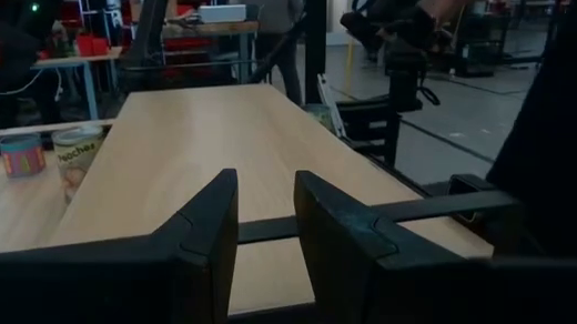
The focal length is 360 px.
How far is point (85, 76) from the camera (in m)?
3.028
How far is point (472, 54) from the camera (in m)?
5.463
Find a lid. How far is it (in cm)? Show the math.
Pixel: (66, 137)
Edges: (54, 140), (101, 129)
Apparent size = sqrt((101 - 54)^2 + (140 - 129)^2) = 48 px
True size: about 6.3 cm
Depth = focal length * true size / apparent size = 360 * 6.3 / 48 = 47.2 cm
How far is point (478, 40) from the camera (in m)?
5.443
